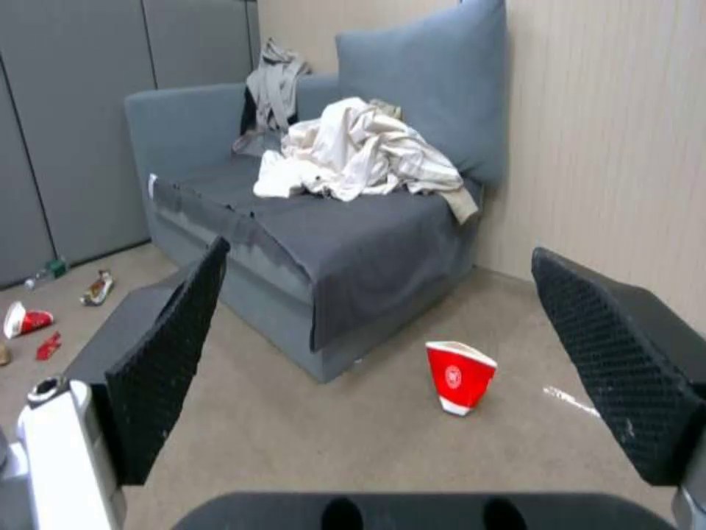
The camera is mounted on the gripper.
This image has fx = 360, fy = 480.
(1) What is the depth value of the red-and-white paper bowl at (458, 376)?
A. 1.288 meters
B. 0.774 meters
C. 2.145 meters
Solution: B.
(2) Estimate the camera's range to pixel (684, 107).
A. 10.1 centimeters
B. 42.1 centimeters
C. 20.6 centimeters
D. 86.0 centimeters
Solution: D.
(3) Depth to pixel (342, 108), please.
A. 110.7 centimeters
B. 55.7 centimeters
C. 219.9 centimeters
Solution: A.
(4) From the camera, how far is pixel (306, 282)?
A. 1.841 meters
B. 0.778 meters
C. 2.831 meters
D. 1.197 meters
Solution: B.
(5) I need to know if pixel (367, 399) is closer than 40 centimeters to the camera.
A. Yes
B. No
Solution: B.
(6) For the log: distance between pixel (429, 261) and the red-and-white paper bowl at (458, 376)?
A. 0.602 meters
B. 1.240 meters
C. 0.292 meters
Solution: C.
